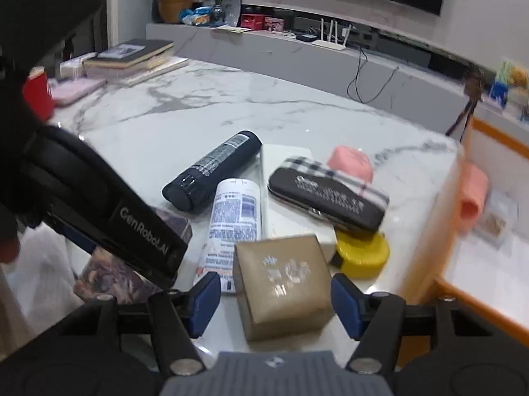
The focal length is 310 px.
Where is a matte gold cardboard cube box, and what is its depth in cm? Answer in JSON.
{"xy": [282, 278], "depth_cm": 18.5}
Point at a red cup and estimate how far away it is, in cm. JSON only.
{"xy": [35, 91], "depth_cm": 37.3}
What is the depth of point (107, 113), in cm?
45.6
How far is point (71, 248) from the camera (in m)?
0.236
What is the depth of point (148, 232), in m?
0.113
